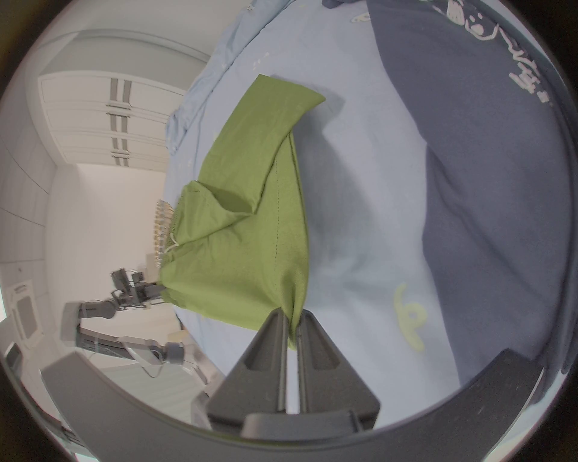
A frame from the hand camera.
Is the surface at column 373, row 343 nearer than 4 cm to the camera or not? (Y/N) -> N.
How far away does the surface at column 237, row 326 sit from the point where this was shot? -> ~22.0 cm.
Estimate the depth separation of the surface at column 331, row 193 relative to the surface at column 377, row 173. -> ~2.5 cm.
